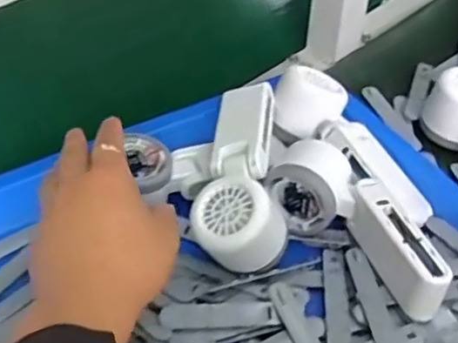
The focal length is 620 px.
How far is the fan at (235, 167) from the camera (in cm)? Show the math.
Opposite edges: (227, 91), (246, 273)
Actual size ≈ 13.7 cm
Size in pixels = √((246 − 227)² + (273 − 91)²) = 183 px
Distance = focal length × actual size ÷ size in pixels = 620 × 13.7 ÷ 183 = 46.4 cm
